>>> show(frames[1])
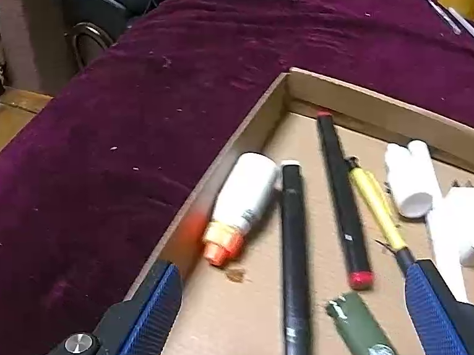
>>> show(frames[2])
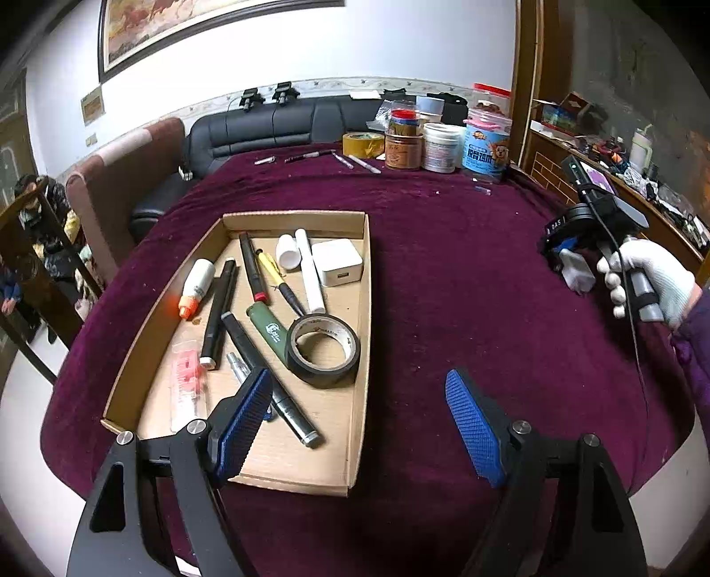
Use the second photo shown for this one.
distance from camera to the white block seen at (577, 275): 28 cm.
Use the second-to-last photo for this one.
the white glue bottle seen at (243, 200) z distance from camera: 21 cm.
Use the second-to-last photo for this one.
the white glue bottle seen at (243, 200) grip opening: 3 cm.
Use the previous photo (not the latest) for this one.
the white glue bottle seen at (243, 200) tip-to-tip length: 7 cm.
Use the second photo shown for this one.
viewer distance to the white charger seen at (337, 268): 27 cm.
